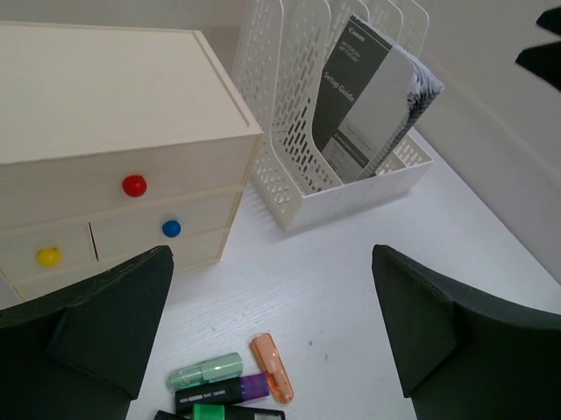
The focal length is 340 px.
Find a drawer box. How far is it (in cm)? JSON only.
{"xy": [137, 231], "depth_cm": 34.5}
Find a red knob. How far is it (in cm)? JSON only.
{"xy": [135, 185], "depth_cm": 28.0}
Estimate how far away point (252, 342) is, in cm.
43.0
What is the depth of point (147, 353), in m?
0.124
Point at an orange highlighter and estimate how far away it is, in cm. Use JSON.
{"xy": [264, 347], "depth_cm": 42.6}
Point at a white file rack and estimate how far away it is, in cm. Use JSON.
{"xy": [312, 197], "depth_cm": 50.5}
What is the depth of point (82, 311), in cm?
8.5
